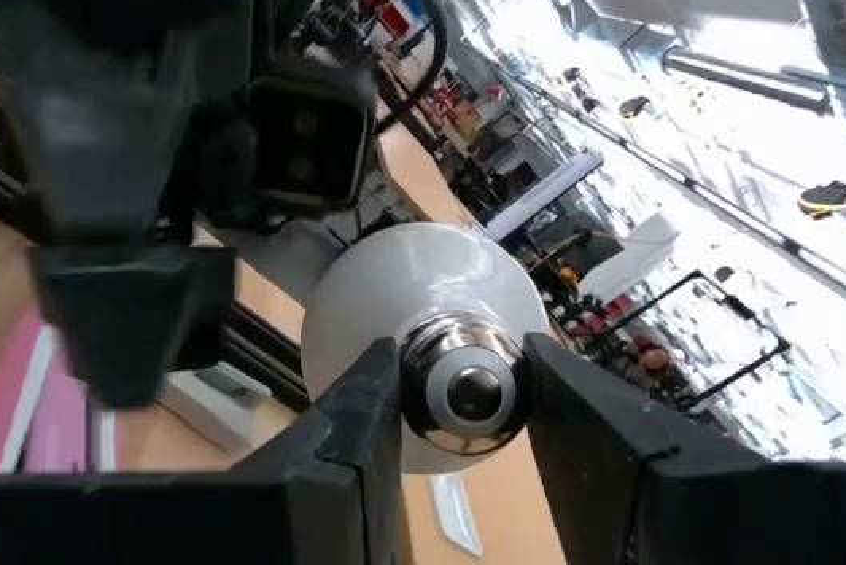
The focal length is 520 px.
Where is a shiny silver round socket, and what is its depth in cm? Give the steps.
Pixel: (463, 360)
Edge pixels: (464, 312), (464, 454)
Size in pixels = 454 - 312 = 142 px
Actual size: about 2.7 cm
Depth = focal length * actual size / size in pixels = 520 * 2.7 / 142 = 9.9 cm
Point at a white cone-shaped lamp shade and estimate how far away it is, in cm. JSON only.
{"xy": [425, 269], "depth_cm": 12.6}
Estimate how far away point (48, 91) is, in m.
0.089
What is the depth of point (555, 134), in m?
4.742
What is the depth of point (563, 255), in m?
3.560
